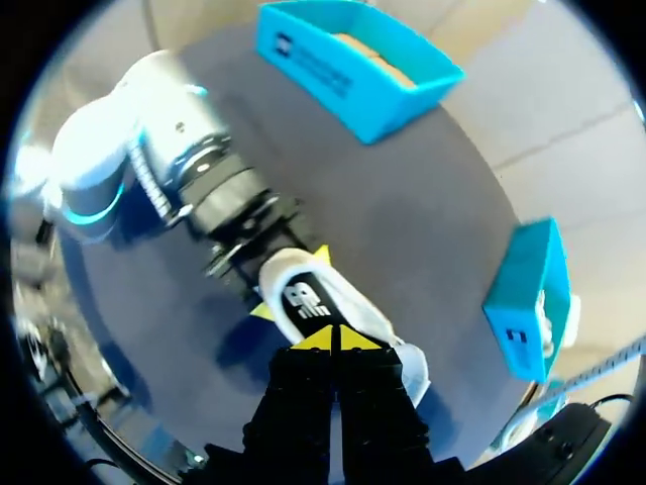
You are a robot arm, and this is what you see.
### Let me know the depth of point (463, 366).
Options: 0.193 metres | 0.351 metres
0.351 metres

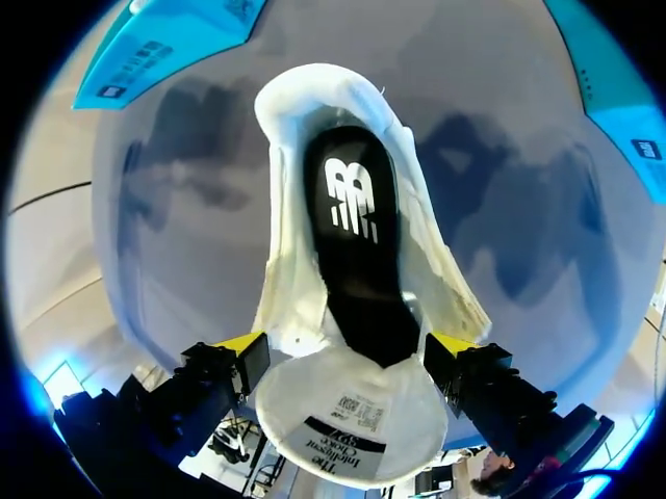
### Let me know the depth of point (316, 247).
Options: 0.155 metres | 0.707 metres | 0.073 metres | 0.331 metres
0.155 metres

